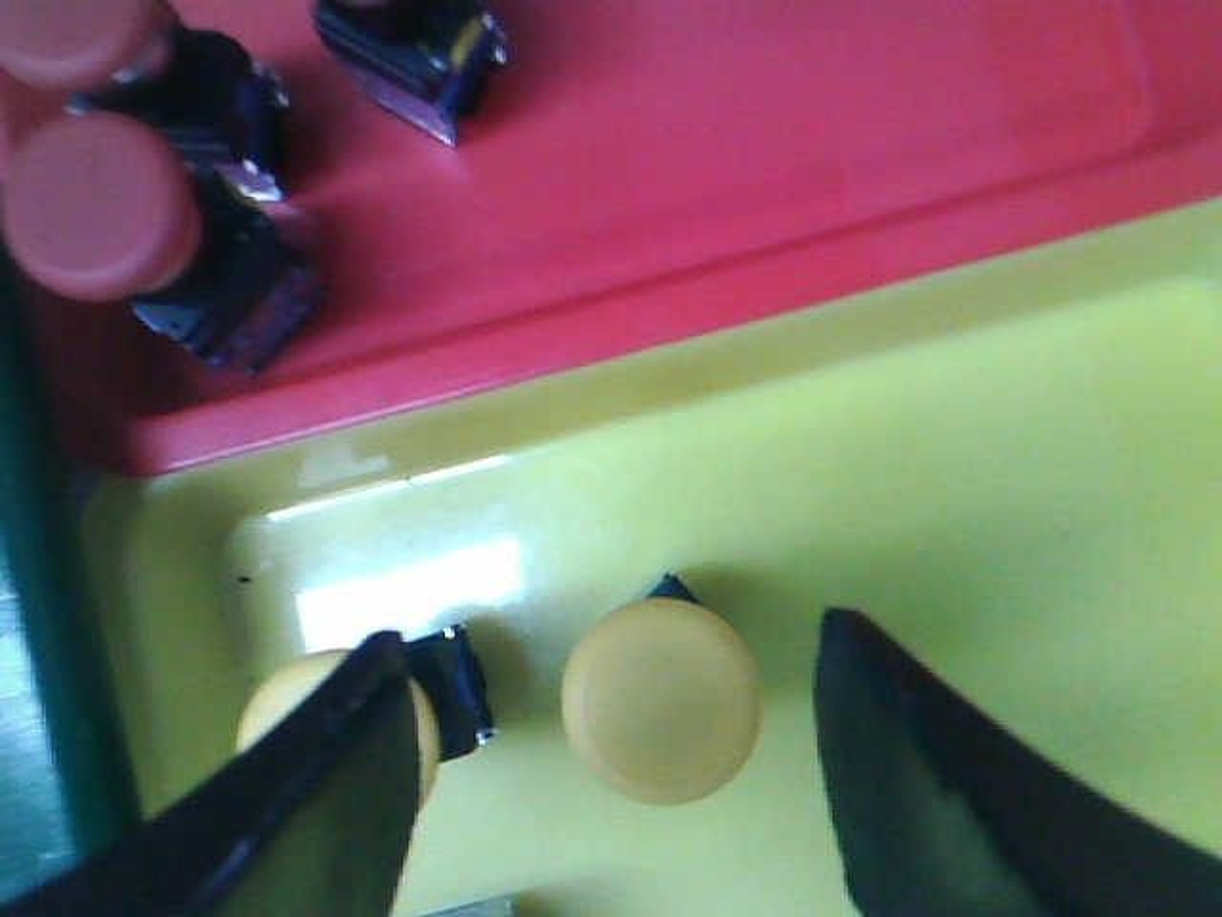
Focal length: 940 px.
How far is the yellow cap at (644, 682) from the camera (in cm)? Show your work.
Physical size ≈ 3.7 cm
Edges: (591, 629), (735, 773)
Size in the image = √((735 - 591)² + (773 - 629)²) = 204 px
Distance = focal length · physical size / size in the image = 940 · 3.7 / 204 = 17.0 cm
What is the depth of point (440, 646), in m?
0.22
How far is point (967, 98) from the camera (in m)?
0.26
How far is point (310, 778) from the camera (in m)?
0.08
